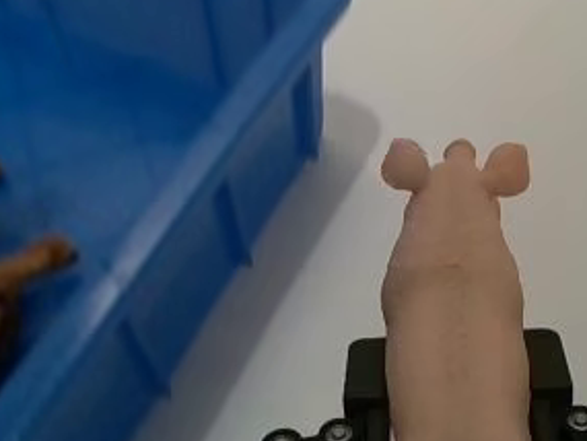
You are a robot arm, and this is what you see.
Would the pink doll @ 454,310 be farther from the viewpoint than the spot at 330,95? no
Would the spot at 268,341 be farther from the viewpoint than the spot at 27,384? yes
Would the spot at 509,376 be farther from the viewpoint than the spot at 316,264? no
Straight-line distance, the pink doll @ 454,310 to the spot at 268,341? 11.2 centimeters
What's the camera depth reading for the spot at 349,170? 29.0 centimeters
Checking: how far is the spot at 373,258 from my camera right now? 27.0 centimeters
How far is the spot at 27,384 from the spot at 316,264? 11.2 centimeters
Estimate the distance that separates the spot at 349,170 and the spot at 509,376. 15.2 centimeters
